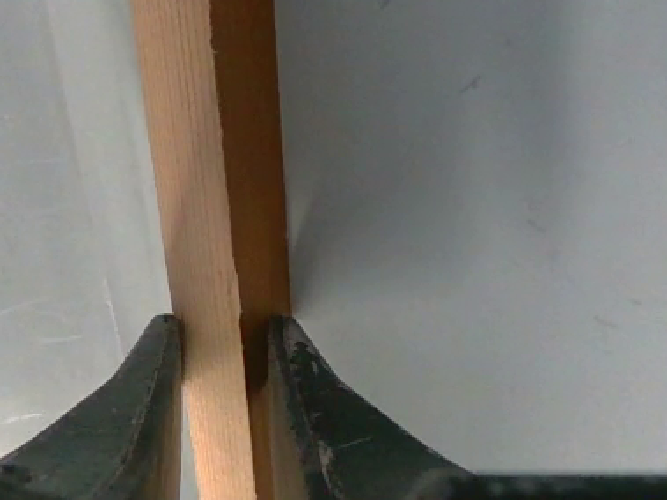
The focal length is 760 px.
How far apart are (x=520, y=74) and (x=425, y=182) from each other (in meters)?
0.023

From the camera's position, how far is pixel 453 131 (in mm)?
123

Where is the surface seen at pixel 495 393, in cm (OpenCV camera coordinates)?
(2.8, 2.6, 14.0)

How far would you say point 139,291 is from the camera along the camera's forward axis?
16.8 cm

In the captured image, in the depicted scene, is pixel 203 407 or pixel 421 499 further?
pixel 203 407

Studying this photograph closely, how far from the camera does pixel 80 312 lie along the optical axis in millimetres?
180

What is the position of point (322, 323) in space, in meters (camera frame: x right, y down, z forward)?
(-0.003, 0.014, 0.149)

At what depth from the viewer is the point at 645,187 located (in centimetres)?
11.5

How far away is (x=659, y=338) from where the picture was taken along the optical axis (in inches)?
4.87

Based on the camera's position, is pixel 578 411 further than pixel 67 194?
No

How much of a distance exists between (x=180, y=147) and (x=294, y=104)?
2.2 cm

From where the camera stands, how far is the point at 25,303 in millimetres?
187

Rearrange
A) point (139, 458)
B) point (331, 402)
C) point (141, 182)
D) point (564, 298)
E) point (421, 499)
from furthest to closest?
point (141, 182) > point (564, 298) > point (331, 402) > point (139, 458) > point (421, 499)

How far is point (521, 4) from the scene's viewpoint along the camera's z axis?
0.111m

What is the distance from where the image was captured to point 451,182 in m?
0.126

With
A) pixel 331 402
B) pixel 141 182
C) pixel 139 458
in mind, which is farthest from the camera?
pixel 141 182

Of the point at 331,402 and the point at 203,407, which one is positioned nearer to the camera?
the point at 331,402

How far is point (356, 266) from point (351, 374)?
0.079ft

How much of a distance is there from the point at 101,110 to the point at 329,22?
5.5 centimetres

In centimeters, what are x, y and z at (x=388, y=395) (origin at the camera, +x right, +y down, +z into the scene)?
(1.0, 2.8, 15.0)

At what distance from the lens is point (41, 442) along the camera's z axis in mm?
82

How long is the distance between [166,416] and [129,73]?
0.254 feet

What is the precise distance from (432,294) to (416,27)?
0.151 feet
